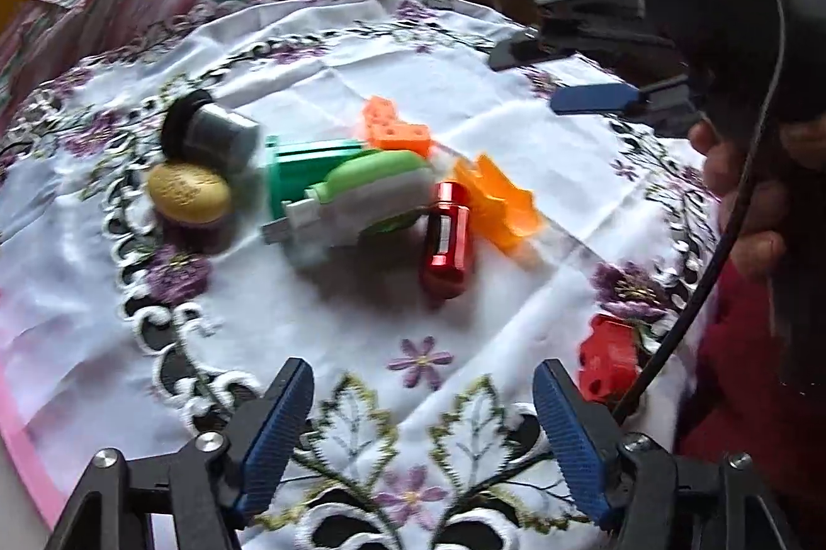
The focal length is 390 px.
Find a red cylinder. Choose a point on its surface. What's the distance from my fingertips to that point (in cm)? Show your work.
Where the fingertips would meet: pixel (422, 362), depth ≈ 13.1 cm
Red cylinder: pixel (445, 267), depth ≈ 18.7 cm
Forward = object depth - fingertip depth = 18.7 - 13.1 = 5.6 cm
Right of the fingertips ≈ 1.1 cm
Down from the fingertips ≈ -3.2 cm
Distance = sqrt(forward^2 + right^2 + down^2) = sqrt(5.6^2 + 1.1^2 + (-3.2)^2) = 6.5 cm
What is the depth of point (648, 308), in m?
0.211
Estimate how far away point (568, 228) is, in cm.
24.6
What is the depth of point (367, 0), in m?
0.469
